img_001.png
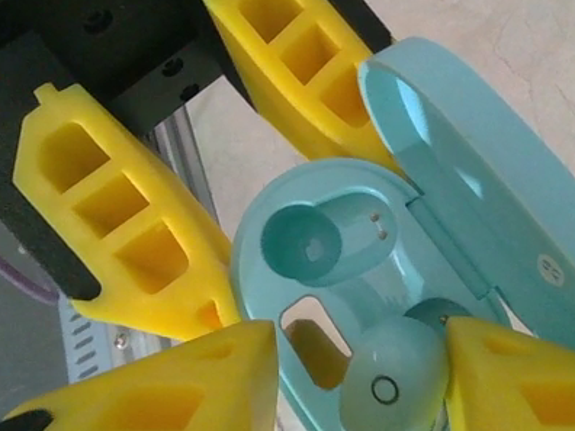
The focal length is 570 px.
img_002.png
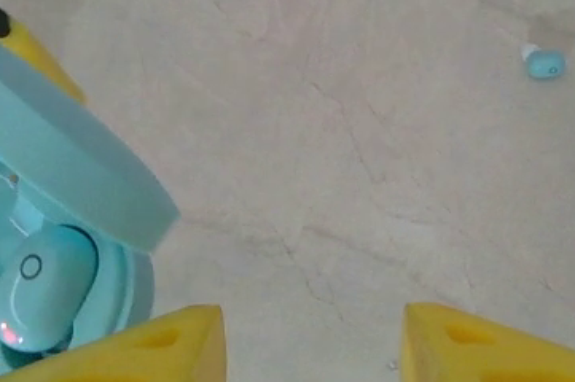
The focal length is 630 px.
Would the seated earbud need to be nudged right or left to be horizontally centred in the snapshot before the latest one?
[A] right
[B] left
[B] left

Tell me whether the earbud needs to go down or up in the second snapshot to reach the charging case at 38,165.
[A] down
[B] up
[B] up

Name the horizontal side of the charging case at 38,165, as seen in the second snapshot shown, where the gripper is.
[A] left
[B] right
[B] right

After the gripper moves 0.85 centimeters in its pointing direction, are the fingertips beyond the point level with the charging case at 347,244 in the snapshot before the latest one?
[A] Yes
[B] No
[B] No

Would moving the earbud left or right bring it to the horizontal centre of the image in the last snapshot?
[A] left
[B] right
[B] right

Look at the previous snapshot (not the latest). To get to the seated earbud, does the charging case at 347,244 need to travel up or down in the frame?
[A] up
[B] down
[B] down

